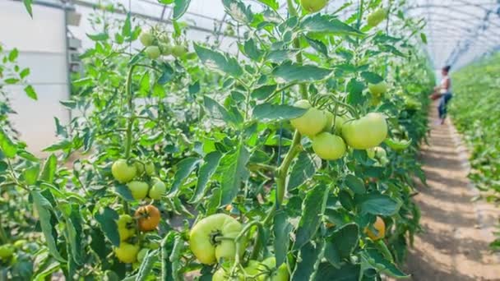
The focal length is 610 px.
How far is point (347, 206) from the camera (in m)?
1.040
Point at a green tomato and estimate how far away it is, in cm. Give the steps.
Pixel: (209, 235)
Endpoints: (196, 256), (233, 218)
Span in the image = sqrt((233 - 196)^2 + (256 - 218)^2) = 53 px
Physical span ≈ 8.7 cm
Distance = focal length * physical span / span in the image = 610 * 8.7 / 53 = 100.1 cm
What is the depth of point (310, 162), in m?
1.019
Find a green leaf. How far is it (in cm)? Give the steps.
Pixel: (46, 223)
Endpoints: (36, 191), (59, 260)
Span in the image = sqrt((59 - 36)^2 + (260 - 191)^2) = 73 px
Physical span ≈ 11.5 cm
Distance = focal length * physical span / span in the image = 610 * 11.5 / 73 = 96.1 cm
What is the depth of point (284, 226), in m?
0.960
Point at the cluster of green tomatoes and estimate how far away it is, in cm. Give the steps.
Pixel: (142, 213)
Endpoints: (135, 264), (140, 161)
Span in the image = sqrt((140 - 135)^2 + (264 - 161)^2) = 103 px
Physical span ≈ 23.7 cm
Distance = focal length * physical span / span in the image = 610 * 23.7 / 103 = 140.4 cm
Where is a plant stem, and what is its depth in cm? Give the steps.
Pixel: (286, 168)
Endpoints: (276, 204), (298, 131)
Span in the image = sqrt((298 - 276)^2 + (204 - 131)^2) = 76 px
Physical span ≈ 13.0 cm
Distance = focal length * physical span / span in the image = 610 * 13.0 / 76 = 104.3 cm
